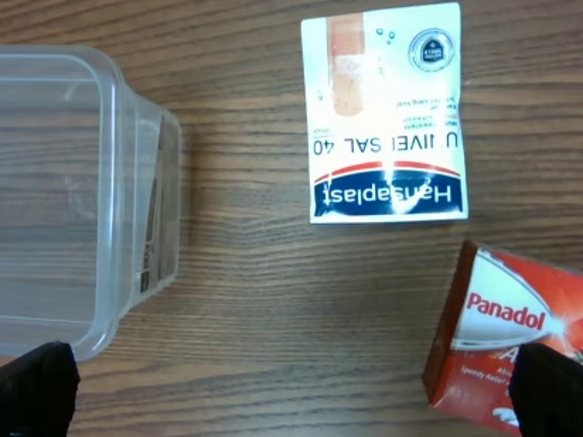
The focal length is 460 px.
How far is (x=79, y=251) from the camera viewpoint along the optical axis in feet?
0.985

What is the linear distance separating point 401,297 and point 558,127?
12.7 cm

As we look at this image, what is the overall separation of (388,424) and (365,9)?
0.800ft

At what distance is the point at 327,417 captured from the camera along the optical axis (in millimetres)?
280

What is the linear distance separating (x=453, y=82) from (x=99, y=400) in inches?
11.38

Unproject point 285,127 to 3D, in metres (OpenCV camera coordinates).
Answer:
(-0.004, -0.054, 0.274)

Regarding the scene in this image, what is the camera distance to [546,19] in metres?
0.246

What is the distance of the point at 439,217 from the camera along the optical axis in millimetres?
229

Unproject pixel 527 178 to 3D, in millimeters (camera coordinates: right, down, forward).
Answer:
(130, -22, 253)

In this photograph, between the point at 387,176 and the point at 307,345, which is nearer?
the point at 387,176

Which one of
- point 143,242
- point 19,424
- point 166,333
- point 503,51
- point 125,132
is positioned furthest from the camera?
point 166,333

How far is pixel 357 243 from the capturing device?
0.888ft

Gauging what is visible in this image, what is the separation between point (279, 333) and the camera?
0.282 m

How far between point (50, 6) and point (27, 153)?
0.098 m

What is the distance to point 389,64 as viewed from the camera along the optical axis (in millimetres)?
226

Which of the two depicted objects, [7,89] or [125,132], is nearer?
[125,132]

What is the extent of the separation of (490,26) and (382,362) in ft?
0.660

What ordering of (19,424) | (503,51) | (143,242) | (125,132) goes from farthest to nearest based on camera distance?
(503,51) → (143,242) → (125,132) → (19,424)

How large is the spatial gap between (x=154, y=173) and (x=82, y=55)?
0.226 ft

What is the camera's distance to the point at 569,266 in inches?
9.95

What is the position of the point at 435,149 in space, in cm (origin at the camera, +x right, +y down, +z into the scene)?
(7.0, -3.4, 22.3)

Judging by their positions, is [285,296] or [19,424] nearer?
[19,424]

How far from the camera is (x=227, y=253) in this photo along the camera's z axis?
28.4 centimetres
